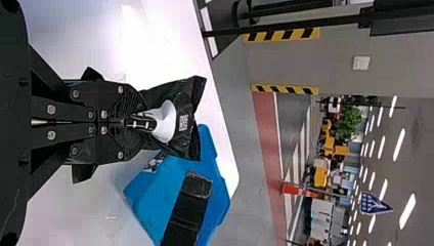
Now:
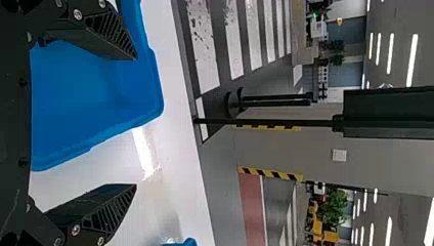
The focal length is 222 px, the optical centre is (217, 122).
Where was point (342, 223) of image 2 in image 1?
[353, 139]
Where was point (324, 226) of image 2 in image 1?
[336, 141]
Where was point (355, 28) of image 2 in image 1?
out of view
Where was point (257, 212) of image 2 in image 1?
[271, 130]
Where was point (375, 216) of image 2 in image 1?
[388, 130]
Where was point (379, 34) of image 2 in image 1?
out of view
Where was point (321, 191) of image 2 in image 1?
[336, 109]
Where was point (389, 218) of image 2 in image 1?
[402, 130]
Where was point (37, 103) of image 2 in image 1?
out of view
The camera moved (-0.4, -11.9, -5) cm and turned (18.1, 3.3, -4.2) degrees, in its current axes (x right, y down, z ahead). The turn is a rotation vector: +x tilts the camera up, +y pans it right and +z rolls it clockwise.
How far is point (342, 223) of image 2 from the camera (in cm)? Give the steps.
Match in image 1: (353, 139)
Lens distortion: small
Corrected for the turn = (353, 139) rotated by (-18.1, -3.3, 4.2) degrees = (342, 222)
Shift in y = 222 − 223 = -1 px, too small to triangulate
Depth by eye ≈ 976.6 cm
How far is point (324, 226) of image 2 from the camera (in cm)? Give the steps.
Match in image 1: (336, 141)
Lens distortion: small
Corrected for the turn = (336, 141) rotated by (-18.1, -3.3, 4.2) degrees = (325, 224)
Shift in y = 224 − 226 = -2 px, too small to triangulate
Depth by eye ≈ 960.7 cm
